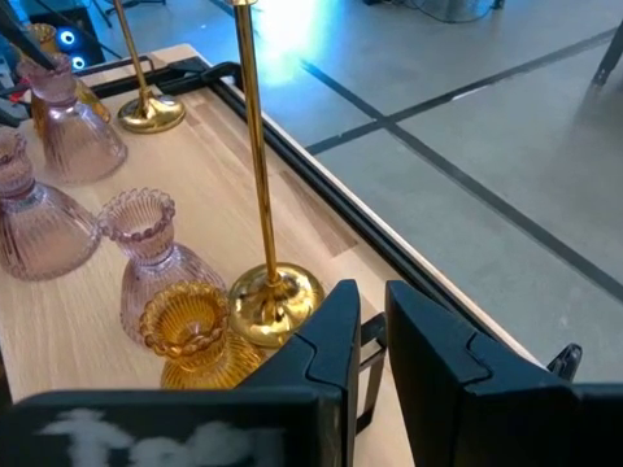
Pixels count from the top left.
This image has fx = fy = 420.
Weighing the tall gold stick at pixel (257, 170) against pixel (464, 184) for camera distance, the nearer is the tall gold stick at pixel (257, 170).
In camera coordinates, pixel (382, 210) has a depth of 1.79 m.
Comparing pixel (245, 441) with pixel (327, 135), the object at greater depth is pixel (327, 135).
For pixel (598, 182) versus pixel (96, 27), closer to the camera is pixel (598, 182).
